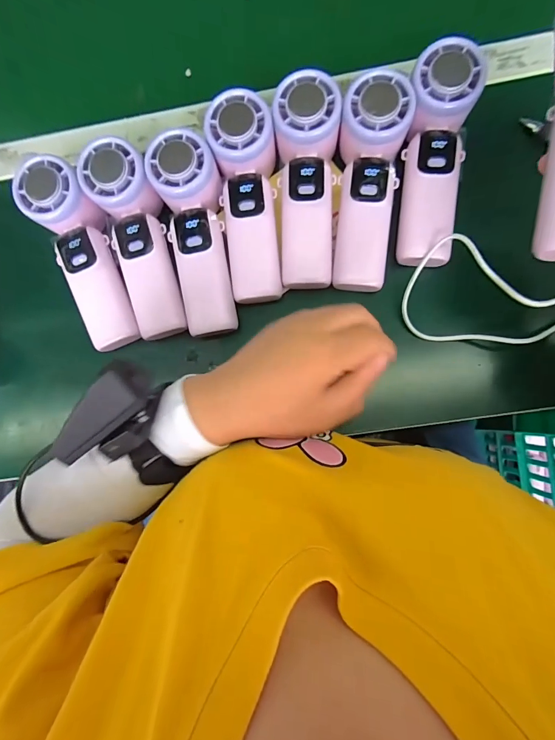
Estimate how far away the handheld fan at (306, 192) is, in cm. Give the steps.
Endpoints: (307, 68), (306, 289)
Actual span ≈ 19.2 cm
Apparent span = √((307 − 306)² + (289 − 68)²) = 221 px
Focal length ≈ 360 px
Distance = focal length × actual span / apparent span = 360 × 19.2 / 221 = 31.3 cm
